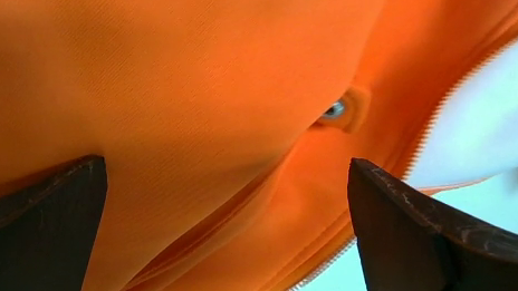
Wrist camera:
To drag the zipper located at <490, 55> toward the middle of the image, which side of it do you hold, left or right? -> left
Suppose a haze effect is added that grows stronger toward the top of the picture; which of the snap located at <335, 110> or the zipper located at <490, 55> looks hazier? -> the zipper
